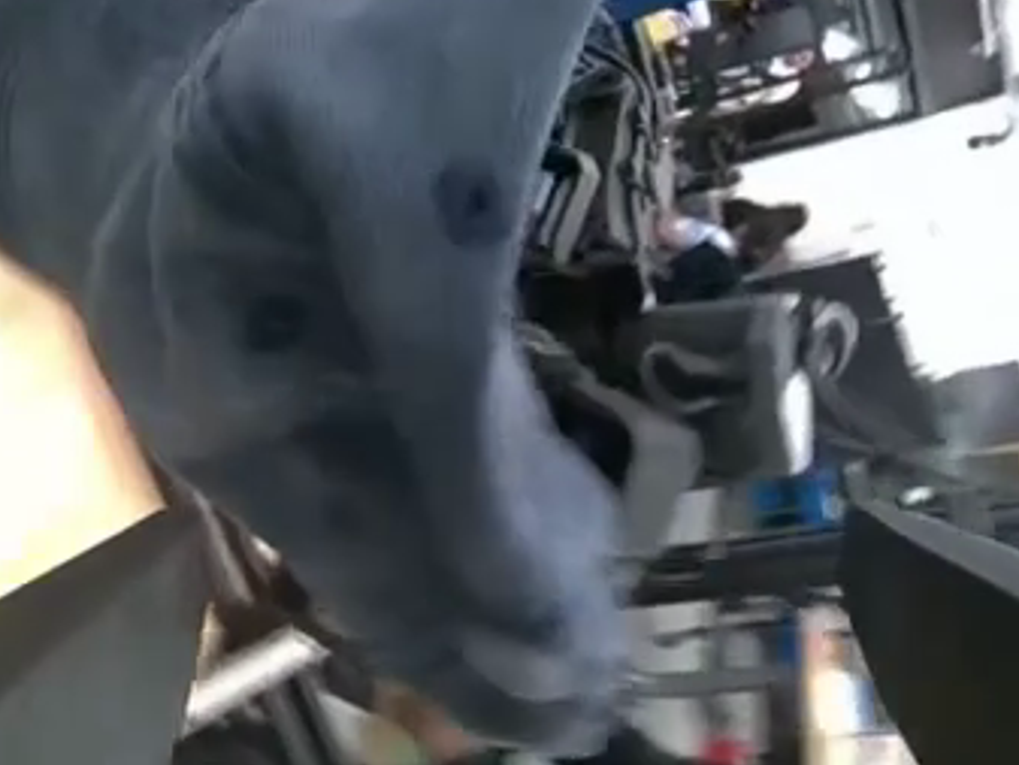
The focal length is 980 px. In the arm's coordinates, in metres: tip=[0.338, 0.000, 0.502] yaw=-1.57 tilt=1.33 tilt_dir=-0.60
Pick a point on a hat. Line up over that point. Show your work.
Hat: at (264, 161)
Spot straight below the gripper: left of the image
Error right in the image ≈ -0.011 m (as if seen from straight overhead; perspective puts the point's pixel right of the landing spot)
Error up in the image ≈ 0.061 m
Image right, in the arm's axes = (cos(yaw), sin(yaw)) = (cos(-1.57), sin(-1.57)) = (0.001, -1.000)
Image up, in the arm's axes = (-sin(yaw), cos(yaw)) = (1.000, 0.001)
Move = error right * image right + error up * image up = -0.011 * (0.001, -1.000) + 0.061 * (1.000, 0.001) = (0.061, 0.011) m
Target = tip + move = (0.338, 0.000) + (0.061, 0.011) = (0.399, 0.011) m
Distance to move = sqrt(0.061^2 + 0.011^2) = 0.062 m
Lined up before moving (within 0.02 m)? 0.062 >= 0.02, so no
